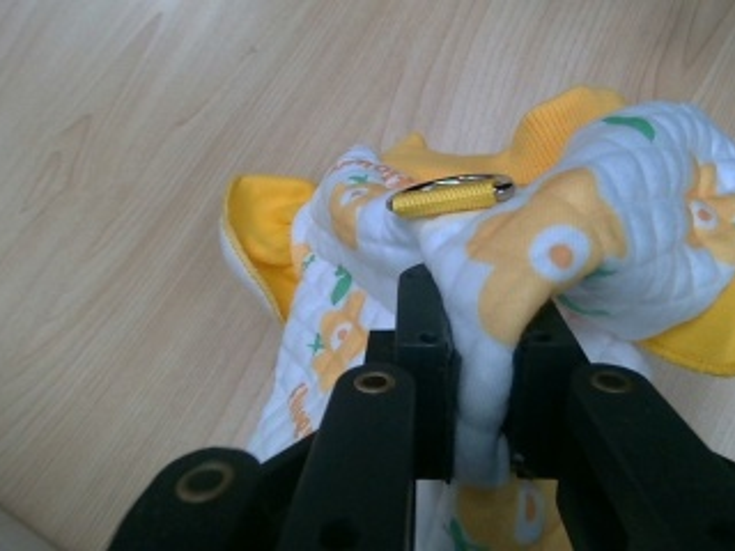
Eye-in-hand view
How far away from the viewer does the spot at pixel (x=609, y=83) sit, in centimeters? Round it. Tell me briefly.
The spot at pixel (x=609, y=83) appears at a camera distance of 24 centimeters.

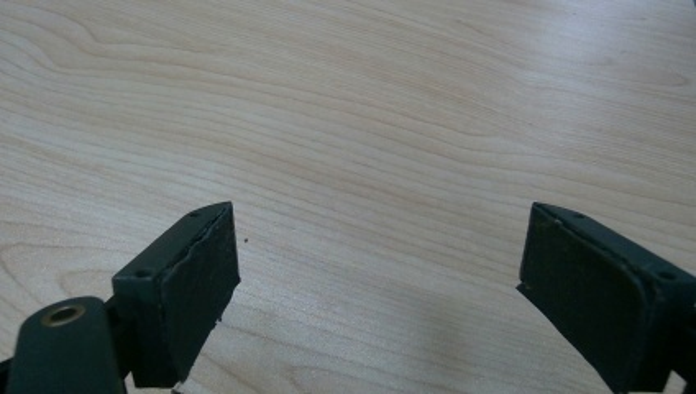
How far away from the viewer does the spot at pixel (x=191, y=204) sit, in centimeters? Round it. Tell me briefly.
The spot at pixel (x=191, y=204) appears at a camera distance of 14 centimeters.

